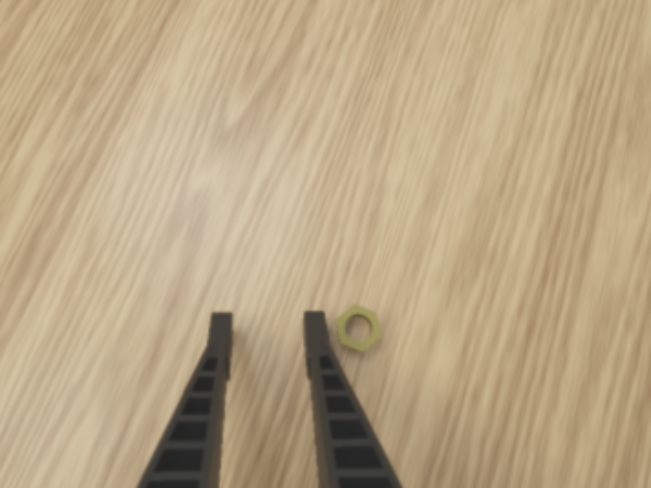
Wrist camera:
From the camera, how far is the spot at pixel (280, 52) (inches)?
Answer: 8.2
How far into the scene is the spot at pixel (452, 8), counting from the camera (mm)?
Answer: 213
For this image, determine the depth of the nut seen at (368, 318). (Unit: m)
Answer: 0.175
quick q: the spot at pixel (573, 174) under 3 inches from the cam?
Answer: Nope.
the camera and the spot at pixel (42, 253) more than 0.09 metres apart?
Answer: Yep.
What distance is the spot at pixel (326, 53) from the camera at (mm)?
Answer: 207
